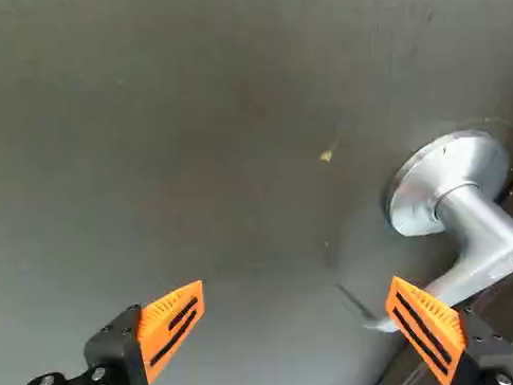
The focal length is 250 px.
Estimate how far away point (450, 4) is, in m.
0.12
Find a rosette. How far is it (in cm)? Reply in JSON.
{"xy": [451, 165], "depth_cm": 16.3}
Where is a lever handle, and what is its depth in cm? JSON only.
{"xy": [493, 249], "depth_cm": 13.4}
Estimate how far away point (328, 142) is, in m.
0.15
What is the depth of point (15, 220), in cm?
15.3
